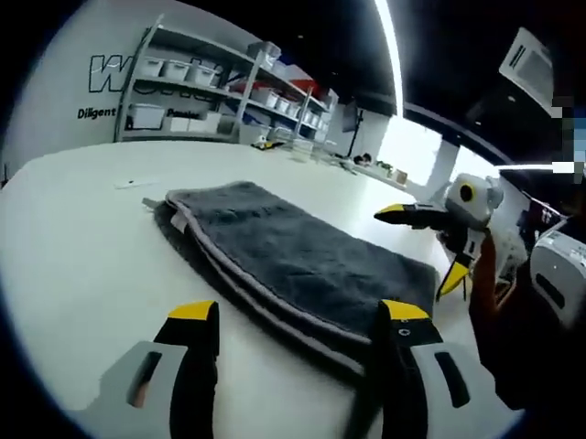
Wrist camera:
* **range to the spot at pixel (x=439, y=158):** 472.2 centimetres.
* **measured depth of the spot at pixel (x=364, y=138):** 577.6 centimetres.
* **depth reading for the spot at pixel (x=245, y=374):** 8.7 centimetres.
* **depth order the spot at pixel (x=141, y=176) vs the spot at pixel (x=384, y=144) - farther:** The spot at pixel (x=384, y=144).
